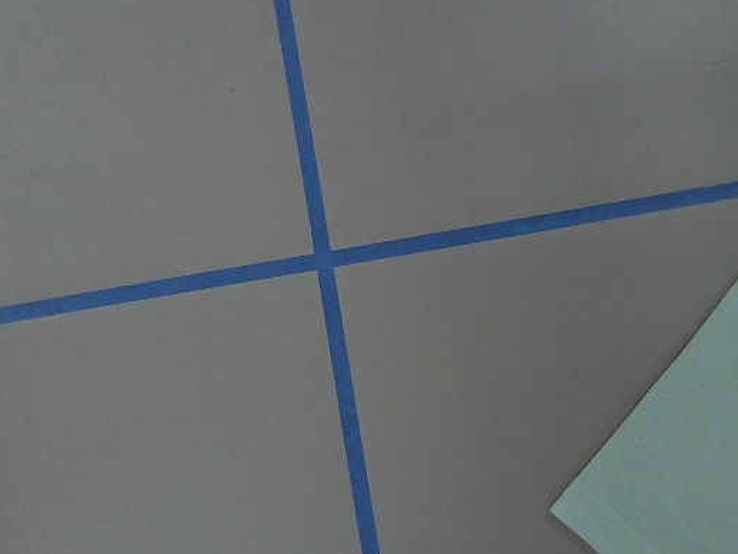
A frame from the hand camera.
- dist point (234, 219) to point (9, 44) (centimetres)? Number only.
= 18.0
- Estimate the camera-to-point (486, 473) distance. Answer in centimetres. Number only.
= 38.0
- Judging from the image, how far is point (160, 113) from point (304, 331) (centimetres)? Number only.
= 16.0
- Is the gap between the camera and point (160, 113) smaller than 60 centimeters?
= Yes
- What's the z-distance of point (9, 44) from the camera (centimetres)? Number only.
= 41.0
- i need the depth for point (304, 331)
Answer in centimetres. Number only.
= 39.0
